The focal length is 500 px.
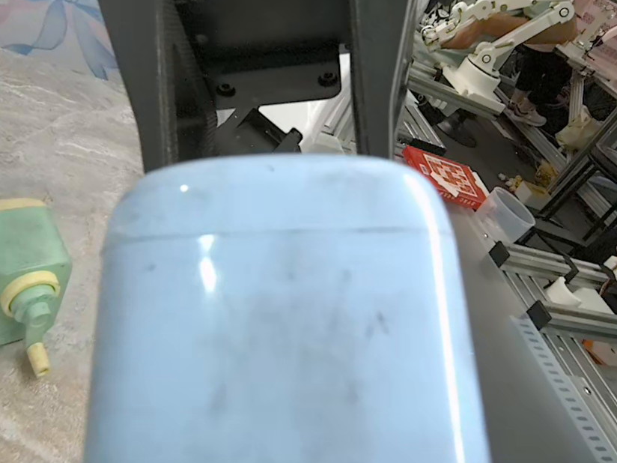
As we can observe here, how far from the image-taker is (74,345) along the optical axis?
0.39m

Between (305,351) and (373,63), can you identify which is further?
(373,63)

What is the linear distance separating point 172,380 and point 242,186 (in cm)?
2.7

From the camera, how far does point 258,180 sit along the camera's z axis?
2.99 inches

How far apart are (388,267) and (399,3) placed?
0.09 meters

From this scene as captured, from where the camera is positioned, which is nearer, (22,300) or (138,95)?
(138,95)

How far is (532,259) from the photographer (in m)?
0.83

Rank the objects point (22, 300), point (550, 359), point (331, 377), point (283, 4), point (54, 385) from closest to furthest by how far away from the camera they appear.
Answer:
point (331, 377)
point (283, 4)
point (22, 300)
point (54, 385)
point (550, 359)

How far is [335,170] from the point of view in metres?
0.08

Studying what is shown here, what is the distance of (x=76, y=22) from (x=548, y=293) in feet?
2.58

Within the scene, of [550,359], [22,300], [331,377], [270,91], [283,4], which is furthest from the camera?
[550,359]

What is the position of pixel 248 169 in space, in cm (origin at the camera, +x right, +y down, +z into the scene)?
(-0.9, -0.9, 7.7)

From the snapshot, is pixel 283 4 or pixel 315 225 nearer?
pixel 315 225

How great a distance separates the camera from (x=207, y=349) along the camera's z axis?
69mm

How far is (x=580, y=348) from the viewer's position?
766 millimetres

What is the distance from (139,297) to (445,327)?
43 millimetres

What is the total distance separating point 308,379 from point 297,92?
0.14 m

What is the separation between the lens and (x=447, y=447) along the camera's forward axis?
69mm

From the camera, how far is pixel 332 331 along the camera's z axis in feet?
0.23

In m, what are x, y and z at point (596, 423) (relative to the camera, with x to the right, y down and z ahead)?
(0.345, 0.212, 0.651)

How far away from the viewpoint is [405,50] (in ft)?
0.45

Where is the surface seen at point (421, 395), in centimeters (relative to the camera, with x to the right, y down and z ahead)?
(1.5, 2.0, 7.0)

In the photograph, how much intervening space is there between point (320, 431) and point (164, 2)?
121 mm
